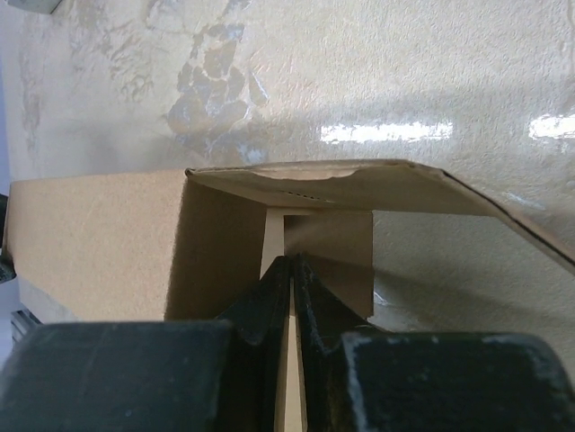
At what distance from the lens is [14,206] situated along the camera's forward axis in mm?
188

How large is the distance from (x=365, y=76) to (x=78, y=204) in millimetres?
123

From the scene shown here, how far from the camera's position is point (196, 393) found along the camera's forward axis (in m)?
0.030

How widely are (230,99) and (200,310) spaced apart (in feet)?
0.472

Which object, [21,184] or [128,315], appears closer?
[128,315]

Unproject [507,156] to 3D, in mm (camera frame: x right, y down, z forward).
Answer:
(71, -22, 117)

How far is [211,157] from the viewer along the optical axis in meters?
0.220

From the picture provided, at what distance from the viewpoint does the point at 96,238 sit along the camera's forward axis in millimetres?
114

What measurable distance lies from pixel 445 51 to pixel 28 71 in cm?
53.1

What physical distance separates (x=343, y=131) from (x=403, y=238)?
54 millimetres

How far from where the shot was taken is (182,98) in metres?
0.234

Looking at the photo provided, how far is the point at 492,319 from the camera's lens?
0.409ft

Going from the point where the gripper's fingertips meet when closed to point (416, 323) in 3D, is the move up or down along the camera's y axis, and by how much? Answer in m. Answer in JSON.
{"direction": "down", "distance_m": 0.024}

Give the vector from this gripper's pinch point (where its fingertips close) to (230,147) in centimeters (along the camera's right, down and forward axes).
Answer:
(-3.6, -6.1, 5.8)

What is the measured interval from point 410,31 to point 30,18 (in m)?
0.503

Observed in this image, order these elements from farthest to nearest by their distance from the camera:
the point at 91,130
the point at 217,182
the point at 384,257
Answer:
the point at 91,130 > the point at 384,257 > the point at 217,182

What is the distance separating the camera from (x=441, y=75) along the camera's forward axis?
128 millimetres

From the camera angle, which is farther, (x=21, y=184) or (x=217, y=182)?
(x=21, y=184)

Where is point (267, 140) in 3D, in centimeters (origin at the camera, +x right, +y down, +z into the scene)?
(-1.5, -4.3, 18.8)

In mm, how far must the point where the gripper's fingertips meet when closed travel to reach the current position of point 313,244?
15

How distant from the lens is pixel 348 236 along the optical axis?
155mm

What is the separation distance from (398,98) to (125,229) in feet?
0.363

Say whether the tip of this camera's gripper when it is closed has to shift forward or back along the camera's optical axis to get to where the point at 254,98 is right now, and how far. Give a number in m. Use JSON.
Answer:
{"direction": "forward", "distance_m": 0.042}

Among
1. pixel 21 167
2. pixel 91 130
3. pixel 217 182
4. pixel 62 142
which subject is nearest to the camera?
pixel 217 182

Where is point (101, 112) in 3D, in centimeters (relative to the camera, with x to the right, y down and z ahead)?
(-17.6, -10.0, 31.9)

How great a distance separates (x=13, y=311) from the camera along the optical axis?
615mm

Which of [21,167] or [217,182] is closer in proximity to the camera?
[217,182]
